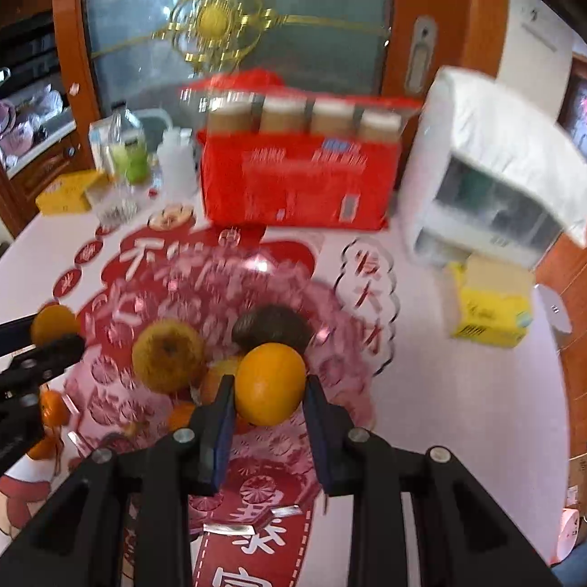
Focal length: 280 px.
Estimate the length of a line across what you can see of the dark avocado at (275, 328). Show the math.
True span ≈ 7.4 cm
Opposite edges: (233, 327), (311, 329)
Span in the image = √((311 − 233)² + (329 − 327)²) = 78 px
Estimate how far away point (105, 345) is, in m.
0.24
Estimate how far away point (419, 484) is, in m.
0.06
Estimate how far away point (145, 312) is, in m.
0.28
